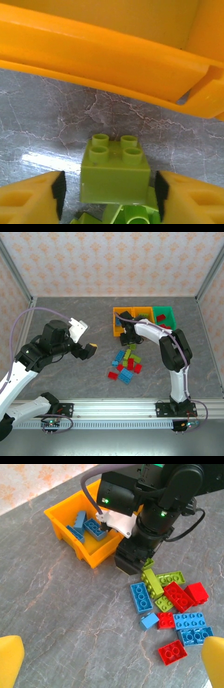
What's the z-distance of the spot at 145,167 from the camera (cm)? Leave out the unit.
8.4
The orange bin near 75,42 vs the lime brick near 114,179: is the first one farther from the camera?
no
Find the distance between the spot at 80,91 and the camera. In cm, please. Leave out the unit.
10.4
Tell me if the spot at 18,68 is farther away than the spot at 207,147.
no
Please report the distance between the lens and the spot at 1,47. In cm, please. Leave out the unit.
6.1
